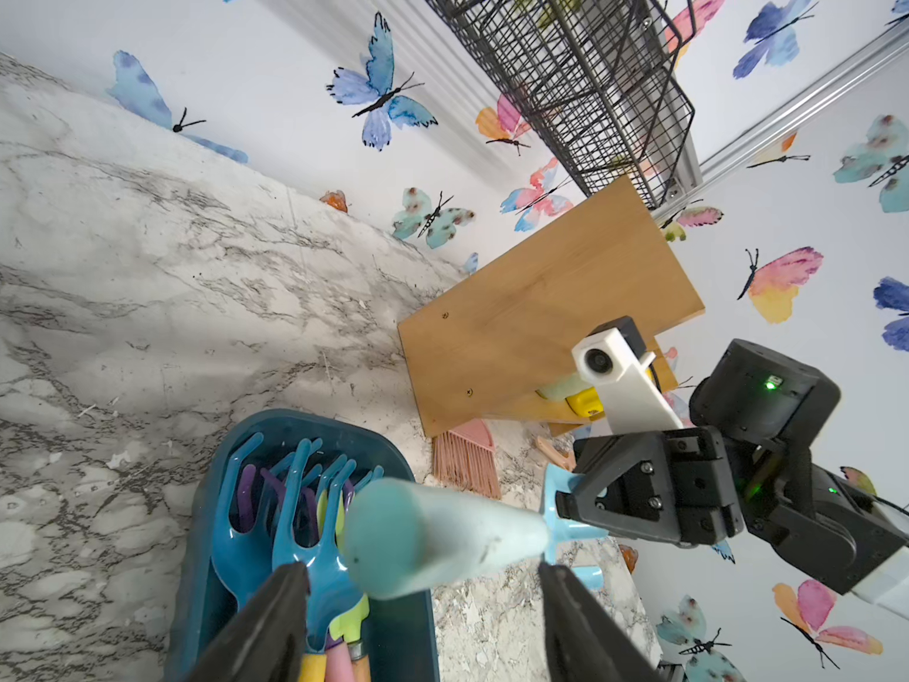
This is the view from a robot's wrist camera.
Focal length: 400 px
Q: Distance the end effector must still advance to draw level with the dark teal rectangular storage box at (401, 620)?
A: 121 mm.
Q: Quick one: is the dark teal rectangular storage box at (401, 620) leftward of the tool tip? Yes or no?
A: Yes.
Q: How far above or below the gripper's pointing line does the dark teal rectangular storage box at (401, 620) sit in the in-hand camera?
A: Down by 212 mm.
